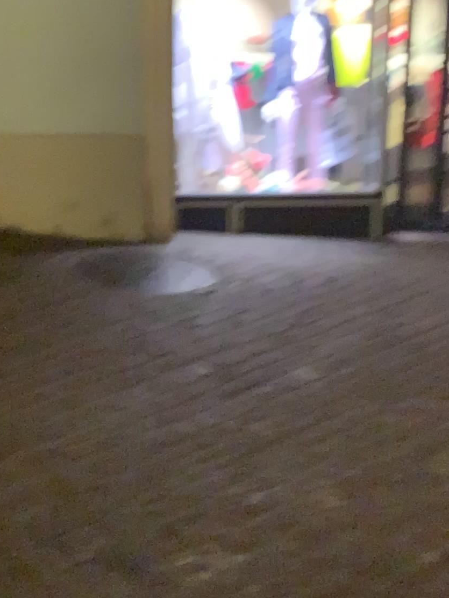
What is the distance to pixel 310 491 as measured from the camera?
2.53 m

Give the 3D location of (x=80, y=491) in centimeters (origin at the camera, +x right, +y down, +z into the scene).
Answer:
(-40, 53, 243)

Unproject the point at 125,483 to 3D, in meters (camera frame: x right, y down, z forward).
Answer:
(-0.28, 0.52, 2.49)

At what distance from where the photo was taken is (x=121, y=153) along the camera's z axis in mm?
4919

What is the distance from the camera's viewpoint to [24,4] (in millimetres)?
4666

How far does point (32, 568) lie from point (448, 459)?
52.6 inches

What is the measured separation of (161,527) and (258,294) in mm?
2053

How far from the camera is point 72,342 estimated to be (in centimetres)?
345

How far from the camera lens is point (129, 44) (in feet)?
15.7

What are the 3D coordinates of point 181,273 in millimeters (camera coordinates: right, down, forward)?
(-223, -131, 4497)

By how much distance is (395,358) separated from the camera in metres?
3.52

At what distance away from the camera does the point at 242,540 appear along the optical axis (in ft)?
7.47

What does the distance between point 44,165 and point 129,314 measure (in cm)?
145

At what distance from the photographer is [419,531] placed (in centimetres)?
237

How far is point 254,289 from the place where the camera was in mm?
4291
